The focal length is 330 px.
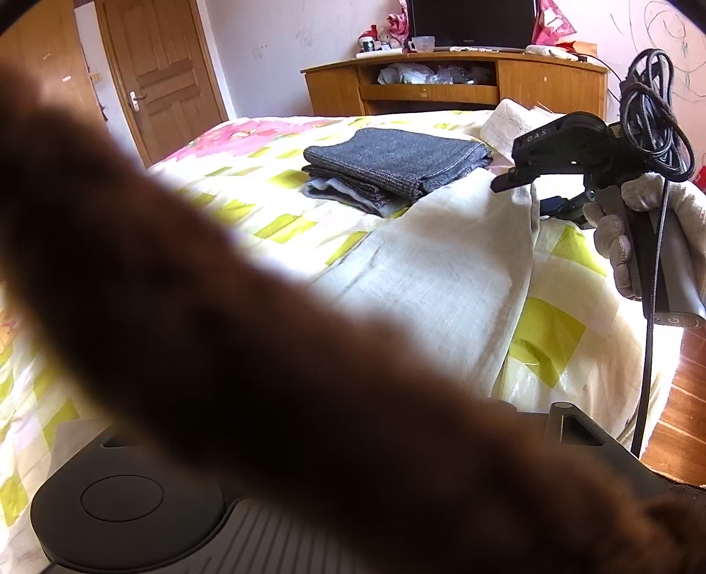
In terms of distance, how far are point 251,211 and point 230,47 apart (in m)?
2.890

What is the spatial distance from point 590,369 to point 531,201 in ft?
0.575

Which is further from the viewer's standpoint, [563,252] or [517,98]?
[517,98]

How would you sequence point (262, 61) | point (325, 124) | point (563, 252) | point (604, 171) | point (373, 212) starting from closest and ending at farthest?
point (604, 171)
point (563, 252)
point (373, 212)
point (325, 124)
point (262, 61)

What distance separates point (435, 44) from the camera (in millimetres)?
1141

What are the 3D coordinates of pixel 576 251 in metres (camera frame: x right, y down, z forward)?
(0.193, -0.046, 0.236)

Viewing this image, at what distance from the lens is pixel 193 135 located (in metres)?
2.451

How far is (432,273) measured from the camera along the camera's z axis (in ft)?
0.796

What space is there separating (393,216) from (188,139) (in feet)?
9.543

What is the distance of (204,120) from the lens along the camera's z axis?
8.109ft

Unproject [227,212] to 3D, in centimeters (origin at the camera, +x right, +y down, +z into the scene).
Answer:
(-17.5, -12.8, 42.4)

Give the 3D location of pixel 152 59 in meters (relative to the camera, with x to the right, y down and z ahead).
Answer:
(-1.681, -2.055, 1.802)

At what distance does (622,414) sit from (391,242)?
228 mm

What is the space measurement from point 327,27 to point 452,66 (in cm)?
115.1

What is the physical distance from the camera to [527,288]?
0.217m

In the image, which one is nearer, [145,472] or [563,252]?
[145,472]

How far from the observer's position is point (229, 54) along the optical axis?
7.107ft

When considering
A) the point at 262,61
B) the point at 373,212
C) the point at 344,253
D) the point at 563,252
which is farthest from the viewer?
the point at 262,61

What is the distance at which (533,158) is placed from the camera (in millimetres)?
214

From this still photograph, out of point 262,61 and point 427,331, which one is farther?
point 262,61

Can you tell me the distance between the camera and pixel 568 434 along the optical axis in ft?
0.230

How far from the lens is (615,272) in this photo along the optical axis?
0.540 feet

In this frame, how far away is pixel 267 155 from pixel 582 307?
0.625 meters
